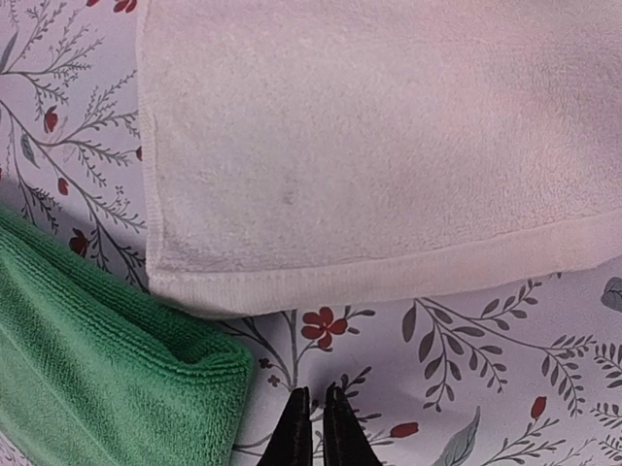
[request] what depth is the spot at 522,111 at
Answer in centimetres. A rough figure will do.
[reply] 8
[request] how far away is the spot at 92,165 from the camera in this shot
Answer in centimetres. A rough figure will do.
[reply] 10
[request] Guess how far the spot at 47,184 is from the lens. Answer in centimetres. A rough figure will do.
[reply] 11
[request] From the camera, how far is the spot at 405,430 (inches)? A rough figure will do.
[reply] 4
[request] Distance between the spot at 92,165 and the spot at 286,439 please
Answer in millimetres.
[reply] 110
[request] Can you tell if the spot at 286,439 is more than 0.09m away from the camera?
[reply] No
